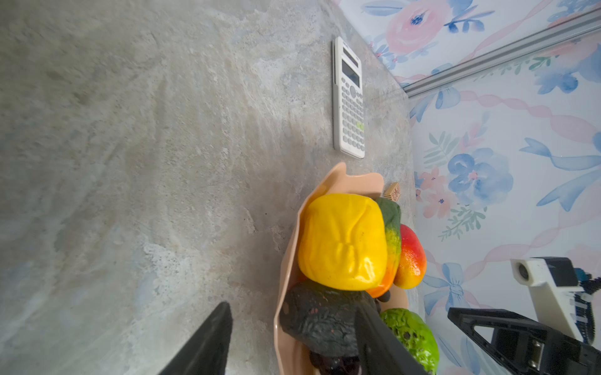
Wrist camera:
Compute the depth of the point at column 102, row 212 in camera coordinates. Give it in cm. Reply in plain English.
12.5 centimeters from the camera.
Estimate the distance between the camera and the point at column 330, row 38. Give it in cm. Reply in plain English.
Roughly 33.4 centimeters from the viewpoint.
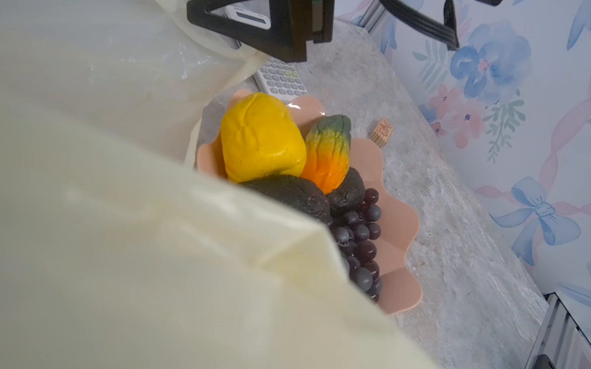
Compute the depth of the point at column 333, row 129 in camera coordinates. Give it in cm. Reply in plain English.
32.0 centimeters from the camera.
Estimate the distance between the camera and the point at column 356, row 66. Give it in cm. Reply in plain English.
Roughly 66.0 centimeters from the viewpoint.
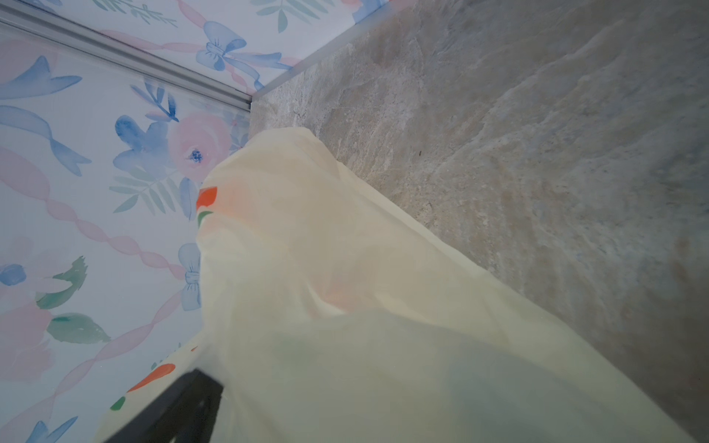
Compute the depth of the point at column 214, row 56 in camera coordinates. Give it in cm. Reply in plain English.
45.0 centimeters from the camera.
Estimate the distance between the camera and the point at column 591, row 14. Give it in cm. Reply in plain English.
Roughly 15.6 centimeters from the viewpoint.
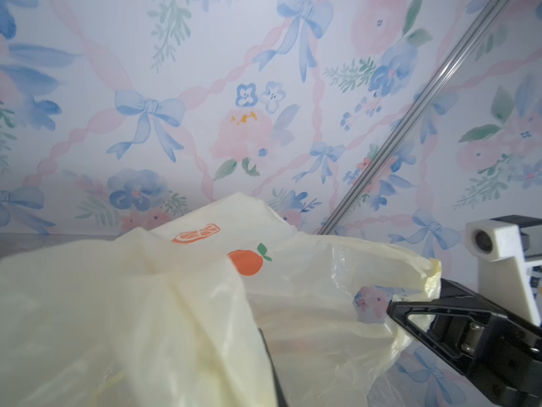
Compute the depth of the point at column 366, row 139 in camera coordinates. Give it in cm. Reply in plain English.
85.1 centimeters from the camera.
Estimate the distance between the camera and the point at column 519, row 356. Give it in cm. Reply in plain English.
Roughly 20.5 centimeters from the viewpoint.
